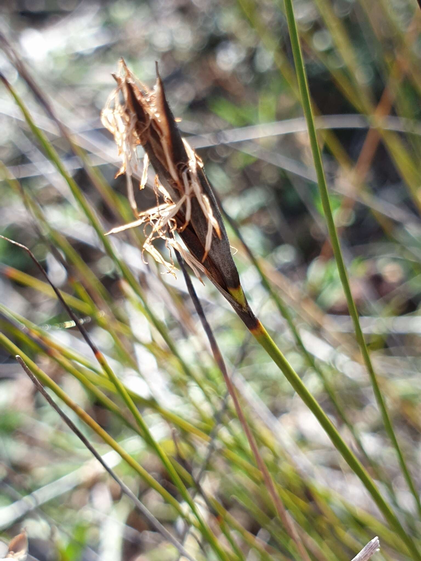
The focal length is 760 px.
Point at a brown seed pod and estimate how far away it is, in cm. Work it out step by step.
Position in the image: (170, 184)
Edge pixels: (119, 65), (249, 321)
Size in pixels = sqrt((249 - 119)^2 + (321 - 65)^2) = 287 px
Actual size ≈ 3.0 cm
Depth = focal length * actual size / size in pixels = 760 * 3.0 / 287 = 7.9 cm
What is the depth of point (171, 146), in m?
0.075
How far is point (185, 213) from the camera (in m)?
0.079
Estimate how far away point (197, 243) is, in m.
0.081
